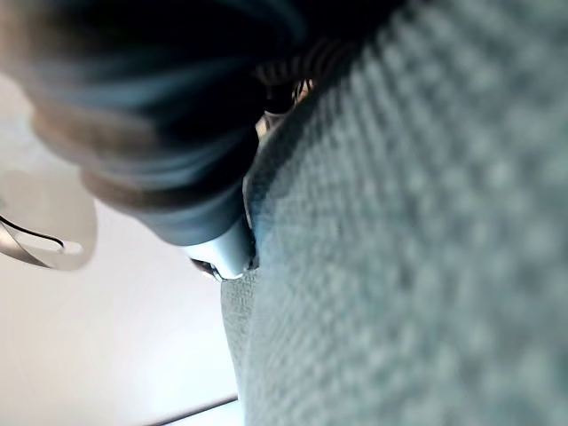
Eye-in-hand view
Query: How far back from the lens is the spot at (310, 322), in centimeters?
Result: Looks like 6.1 cm.
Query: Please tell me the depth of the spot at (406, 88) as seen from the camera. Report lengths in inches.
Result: Approximately 1.7 in.
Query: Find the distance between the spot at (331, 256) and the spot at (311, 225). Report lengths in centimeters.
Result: roughly 0.9 cm
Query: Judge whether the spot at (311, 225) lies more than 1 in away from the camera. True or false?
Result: true
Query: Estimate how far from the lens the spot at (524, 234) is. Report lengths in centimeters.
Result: About 4.1 cm.
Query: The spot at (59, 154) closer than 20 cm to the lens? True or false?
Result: true
